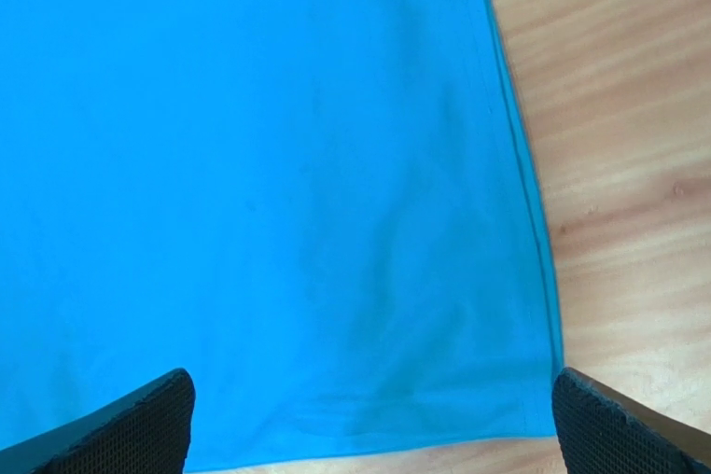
<question>Estimate how much forward motion is left before the fingertips draw level with the teal cloth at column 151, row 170.
(A) 0.422 m (B) 0.202 m</question>
<answer>(B) 0.202 m</answer>
<question>How far left/right must the TCP travel to sit in line with the teal cloth?
(A) 0.134 m to the right (B) 0.134 m to the left</question>
<answer>(B) 0.134 m to the left</answer>
